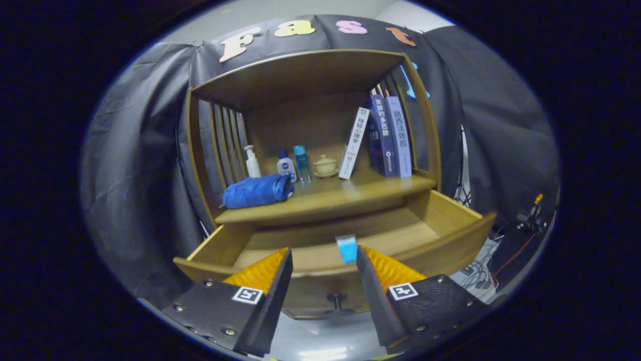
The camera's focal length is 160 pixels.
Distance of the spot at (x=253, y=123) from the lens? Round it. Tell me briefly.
0.58m.
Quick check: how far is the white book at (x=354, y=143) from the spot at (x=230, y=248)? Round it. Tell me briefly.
~0.47m
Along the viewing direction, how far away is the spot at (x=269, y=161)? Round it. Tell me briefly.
The depth is 0.64m.
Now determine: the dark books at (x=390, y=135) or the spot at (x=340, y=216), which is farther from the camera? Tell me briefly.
It's the spot at (x=340, y=216).
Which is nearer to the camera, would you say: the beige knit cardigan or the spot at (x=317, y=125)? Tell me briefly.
I can't find the beige knit cardigan in this picture.
